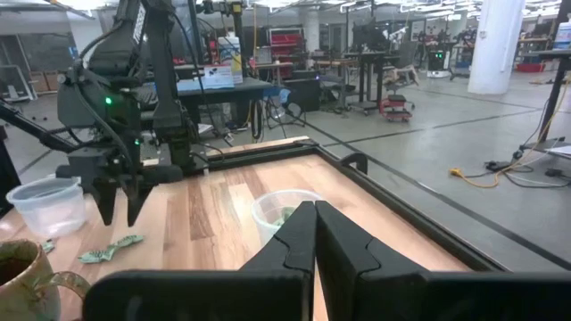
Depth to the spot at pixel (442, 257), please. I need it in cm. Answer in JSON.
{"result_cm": 41.5}
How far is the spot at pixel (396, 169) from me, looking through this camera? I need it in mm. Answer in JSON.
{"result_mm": 2764}
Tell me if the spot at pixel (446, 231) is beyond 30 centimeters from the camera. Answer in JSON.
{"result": true}
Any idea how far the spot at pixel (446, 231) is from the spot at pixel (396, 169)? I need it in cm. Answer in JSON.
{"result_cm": 245.5}
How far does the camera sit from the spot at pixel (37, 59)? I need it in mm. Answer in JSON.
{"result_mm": 4369}
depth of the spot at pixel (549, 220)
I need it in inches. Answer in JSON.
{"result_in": 76.5}
